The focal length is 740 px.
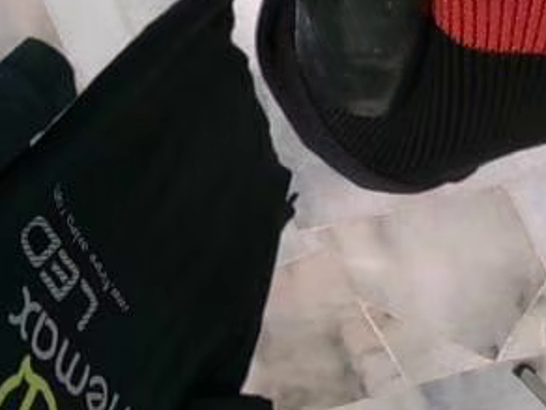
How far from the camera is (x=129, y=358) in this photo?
65.0 centimetres

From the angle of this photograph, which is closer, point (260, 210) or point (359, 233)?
point (260, 210)

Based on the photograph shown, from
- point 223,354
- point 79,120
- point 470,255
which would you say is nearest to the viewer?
point 79,120

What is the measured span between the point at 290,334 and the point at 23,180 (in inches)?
33.59

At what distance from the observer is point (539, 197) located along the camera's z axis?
981 millimetres

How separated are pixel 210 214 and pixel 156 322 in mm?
127

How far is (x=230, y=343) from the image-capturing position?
800 millimetres

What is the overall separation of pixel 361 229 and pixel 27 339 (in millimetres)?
654

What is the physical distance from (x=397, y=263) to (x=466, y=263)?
10.6cm

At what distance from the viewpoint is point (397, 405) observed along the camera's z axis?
1.335 m

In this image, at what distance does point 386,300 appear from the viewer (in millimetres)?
1193

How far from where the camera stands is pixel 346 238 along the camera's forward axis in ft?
3.759

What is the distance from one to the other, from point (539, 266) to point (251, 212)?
46.1cm

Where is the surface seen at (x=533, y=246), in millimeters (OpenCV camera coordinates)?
(368, 59, 1030)

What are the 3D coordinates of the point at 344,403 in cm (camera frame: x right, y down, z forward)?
(13.3, 35.6, 138.1)

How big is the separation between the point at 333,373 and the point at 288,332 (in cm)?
11.3

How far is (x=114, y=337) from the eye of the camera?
628 millimetres

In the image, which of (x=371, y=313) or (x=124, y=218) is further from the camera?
(x=371, y=313)

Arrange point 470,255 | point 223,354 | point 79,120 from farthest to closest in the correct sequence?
point 470,255 → point 223,354 → point 79,120

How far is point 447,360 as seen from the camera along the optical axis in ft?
4.014

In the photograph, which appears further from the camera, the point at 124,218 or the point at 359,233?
the point at 359,233

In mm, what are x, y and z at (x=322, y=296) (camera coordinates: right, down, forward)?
(84, 147, 1238)

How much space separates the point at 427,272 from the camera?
1.128 meters
